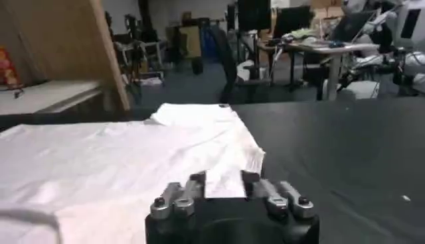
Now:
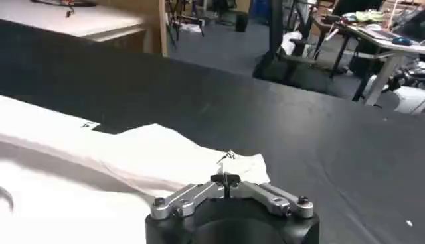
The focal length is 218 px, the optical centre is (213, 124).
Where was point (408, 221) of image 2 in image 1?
[403, 196]
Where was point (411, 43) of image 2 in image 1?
[344, 44]
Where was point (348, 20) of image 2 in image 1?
[287, 40]
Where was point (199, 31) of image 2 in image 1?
[160, 82]
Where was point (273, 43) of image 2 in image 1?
[229, 75]
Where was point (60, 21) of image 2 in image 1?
[9, 103]
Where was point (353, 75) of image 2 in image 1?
[309, 85]
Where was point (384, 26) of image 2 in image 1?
[318, 37]
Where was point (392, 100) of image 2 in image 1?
[348, 96]
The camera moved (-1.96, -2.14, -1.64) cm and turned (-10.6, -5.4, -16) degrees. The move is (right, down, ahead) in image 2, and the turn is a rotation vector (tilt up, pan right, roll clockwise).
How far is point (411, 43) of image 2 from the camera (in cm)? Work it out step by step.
Same point in image 1: (344, 44)
Lens distortion: small
With the camera's turn undone = (344, 44) rotated by (10.6, 5.4, 16) degrees = (412, 37)
Disparity in y = 37 − 43 = -6 px, too small to triangulate
Depth by eye ≈ 119.6 cm
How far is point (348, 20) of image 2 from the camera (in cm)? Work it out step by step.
Same point in image 1: (287, 40)
Lens distortion: small
With the camera's turn undone = (287, 40) rotated by (10.6, 5.4, 16) degrees = (348, 16)
Disparity in y = 16 − 20 = -4 px, too small to triangulate
Depth by eye ≈ 177.4 cm
